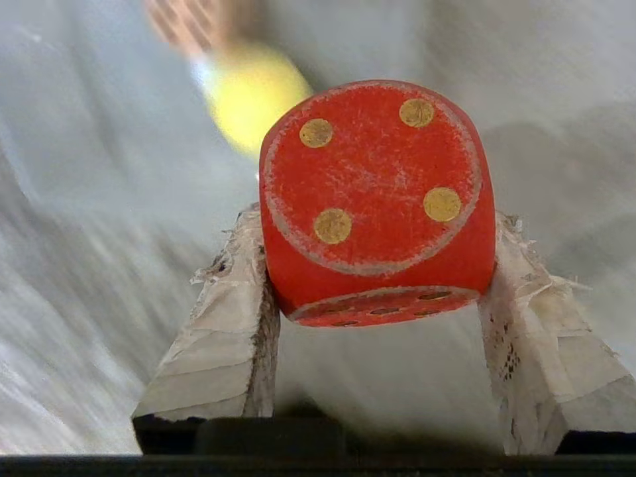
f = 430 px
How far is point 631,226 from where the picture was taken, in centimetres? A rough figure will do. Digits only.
30
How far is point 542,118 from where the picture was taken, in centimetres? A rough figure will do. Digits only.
28
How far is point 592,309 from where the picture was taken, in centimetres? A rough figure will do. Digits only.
35
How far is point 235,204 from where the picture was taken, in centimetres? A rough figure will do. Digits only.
38
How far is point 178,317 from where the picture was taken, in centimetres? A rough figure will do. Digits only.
49
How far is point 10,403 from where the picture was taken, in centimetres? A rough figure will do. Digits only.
72
